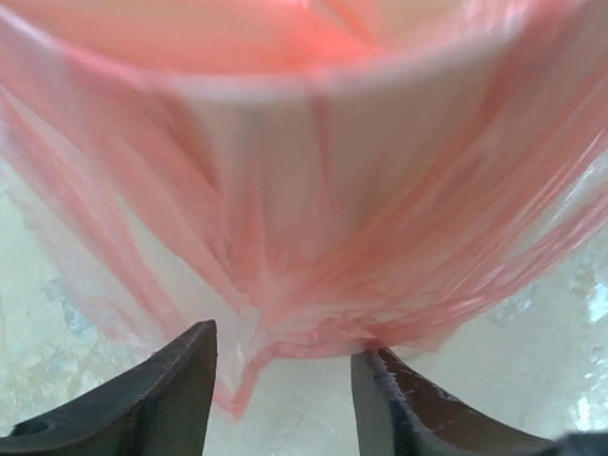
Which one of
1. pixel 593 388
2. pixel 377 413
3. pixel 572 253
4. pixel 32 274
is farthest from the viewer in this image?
pixel 32 274

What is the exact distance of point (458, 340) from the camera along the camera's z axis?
28.6 centimetres

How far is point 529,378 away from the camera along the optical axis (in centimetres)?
26.9

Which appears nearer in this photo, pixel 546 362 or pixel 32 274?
pixel 546 362

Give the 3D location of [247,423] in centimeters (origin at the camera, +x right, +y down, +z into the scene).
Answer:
(-3.5, 12.1, 29.1)

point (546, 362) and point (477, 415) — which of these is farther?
point (546, 362)

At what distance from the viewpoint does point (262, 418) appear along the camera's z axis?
0.290m

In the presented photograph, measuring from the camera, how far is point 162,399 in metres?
0.089

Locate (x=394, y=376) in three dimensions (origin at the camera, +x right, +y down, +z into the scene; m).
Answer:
(0.019, 0.031, 0.100)

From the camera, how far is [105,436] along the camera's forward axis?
0.066 m

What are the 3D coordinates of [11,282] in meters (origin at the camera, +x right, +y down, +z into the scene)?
(-0.228, 0.043, 0.371)

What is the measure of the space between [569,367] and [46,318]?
353mm

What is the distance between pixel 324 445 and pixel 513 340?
12.8 centimetres

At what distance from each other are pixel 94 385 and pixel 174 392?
0.865ft

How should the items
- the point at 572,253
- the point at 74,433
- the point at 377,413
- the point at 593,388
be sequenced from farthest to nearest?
the point at 572,253, the point at 593,388, the point at 377,413, the point at 74,433

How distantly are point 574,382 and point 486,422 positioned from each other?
0.746ft

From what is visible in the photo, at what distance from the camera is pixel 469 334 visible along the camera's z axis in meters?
0.286

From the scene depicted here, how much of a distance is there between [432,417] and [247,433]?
236mm

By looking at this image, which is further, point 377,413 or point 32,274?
point 32,274

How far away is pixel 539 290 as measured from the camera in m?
0.288

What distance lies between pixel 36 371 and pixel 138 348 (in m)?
0.079

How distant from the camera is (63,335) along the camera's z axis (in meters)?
0.343

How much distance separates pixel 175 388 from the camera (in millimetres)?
98
